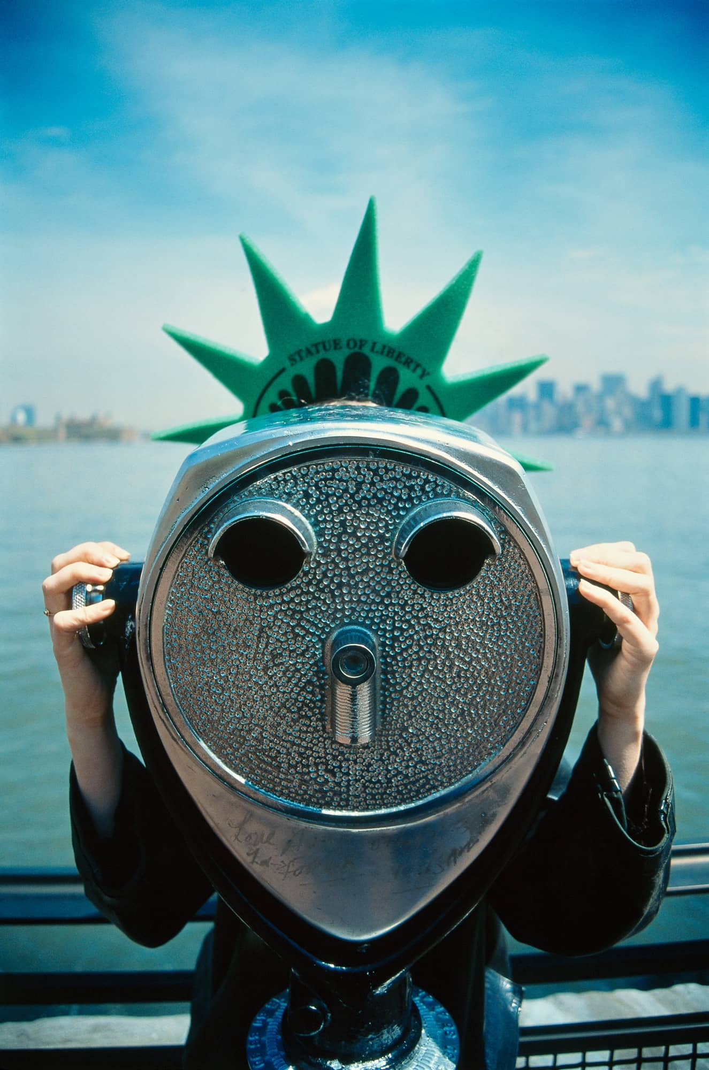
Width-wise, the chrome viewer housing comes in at 0.35 metres.
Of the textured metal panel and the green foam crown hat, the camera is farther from the green foam crown hat.
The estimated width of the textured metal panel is 0.33 metres.
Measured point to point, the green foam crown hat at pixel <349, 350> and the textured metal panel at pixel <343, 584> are 0.61 metres apart.
